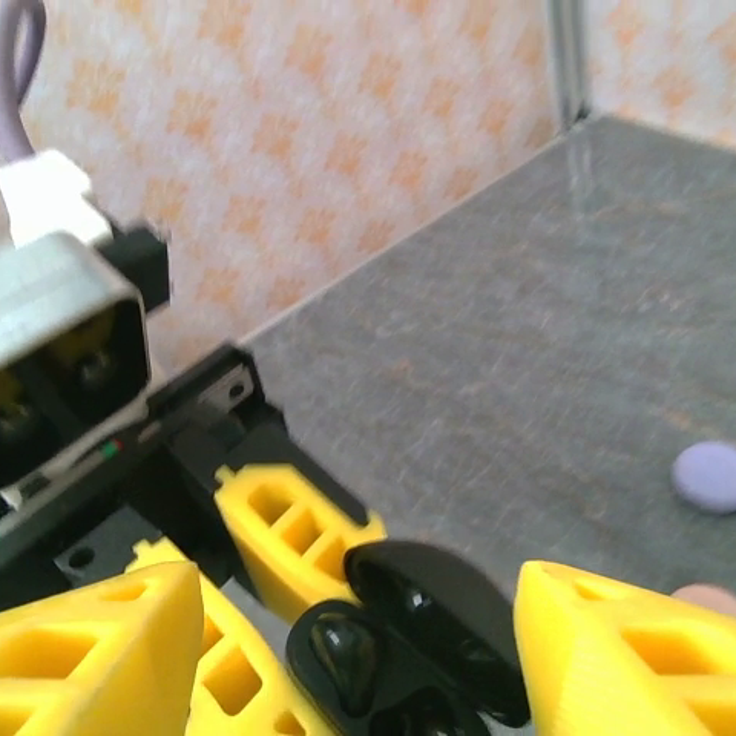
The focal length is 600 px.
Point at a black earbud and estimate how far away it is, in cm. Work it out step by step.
Location: (345, 647)
Opposite edges: (329, 613), (373, 698)
Apparent size = √((373 - 329)² + (698 - 613)²) = 96 px
True size ≈ 1.8 cm
Depth = focal length · true size / apparent size = 600 · 1.8 / 96 = 11.2 cm
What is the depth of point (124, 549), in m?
0.139
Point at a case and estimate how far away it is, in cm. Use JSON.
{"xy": [434, 650], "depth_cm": 12.1}
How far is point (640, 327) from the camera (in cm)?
51.6
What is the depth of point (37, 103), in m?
0.548
